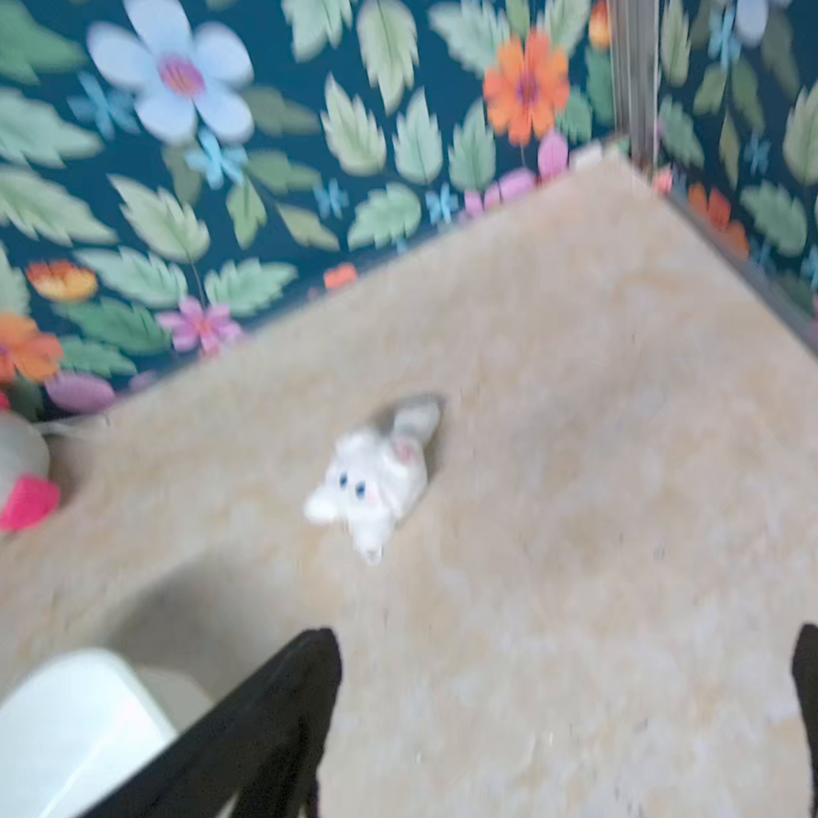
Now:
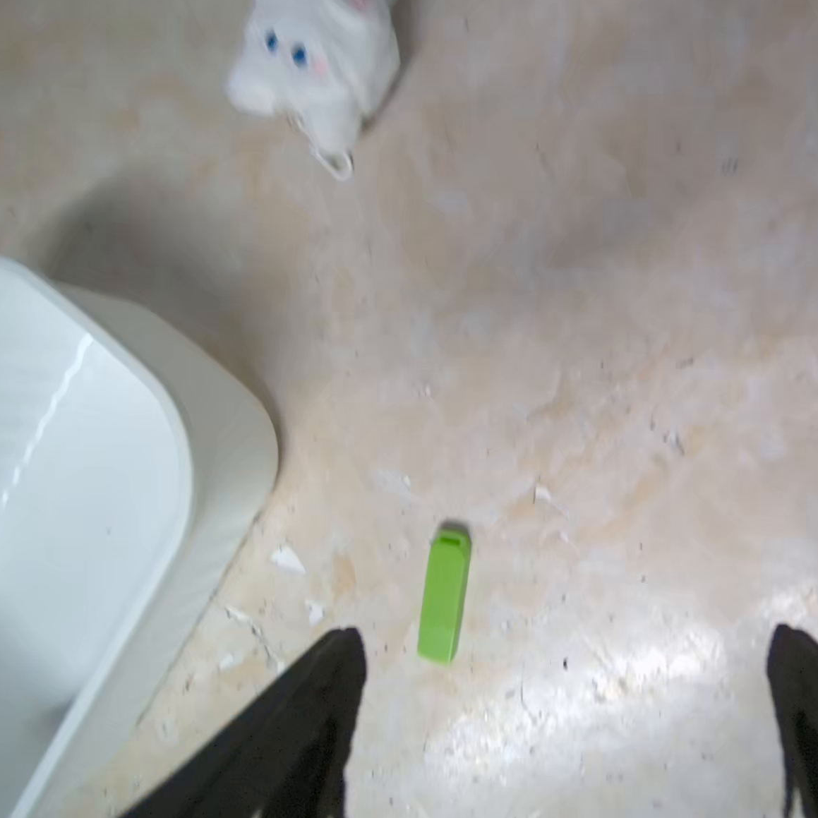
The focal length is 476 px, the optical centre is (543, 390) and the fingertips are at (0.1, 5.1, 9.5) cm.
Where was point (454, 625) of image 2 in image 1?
out of view
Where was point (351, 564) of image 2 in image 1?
out of view
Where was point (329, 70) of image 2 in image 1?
[379, 498]
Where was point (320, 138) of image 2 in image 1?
[363, 540]
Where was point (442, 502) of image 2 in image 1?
out of view
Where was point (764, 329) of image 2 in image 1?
[701, 693]
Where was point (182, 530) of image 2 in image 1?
out of view
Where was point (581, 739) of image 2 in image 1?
out of view
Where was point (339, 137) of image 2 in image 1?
[377, 539]
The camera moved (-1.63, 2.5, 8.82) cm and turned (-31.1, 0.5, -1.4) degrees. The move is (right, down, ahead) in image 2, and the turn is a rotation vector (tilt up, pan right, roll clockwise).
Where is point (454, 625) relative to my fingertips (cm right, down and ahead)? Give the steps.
In image 1: out of view, so can't triangulate
Depth ≈ 23.2 cm
Right of the camera ≈ -4.3 cm
Down from the camera ≈ 10.7 cm
From the fingertips = (right, down, depth) - fingertips = (-4.3, 10.7, 23.2) - (0.1, 5.1, 9.5) = (-4.4, 5.6, 13.7) cm
Is that point where the fingertips would close? no
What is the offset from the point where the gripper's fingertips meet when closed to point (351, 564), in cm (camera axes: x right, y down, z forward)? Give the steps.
In image 1: out of view, so can't triangulate
Depth ≈ 24.8 cm
Right of the camera ≈ -10.0 cm
Down from the camera ≈ 8.5 cm
From the fingertips = (right, down, depth) - fingertips = (-10.0, 8.5, 24.8) - (0.1, 5.1, 9.5) = (-10.1, 3.4, 15.3) cm
Is that point where the fingertips would close? no
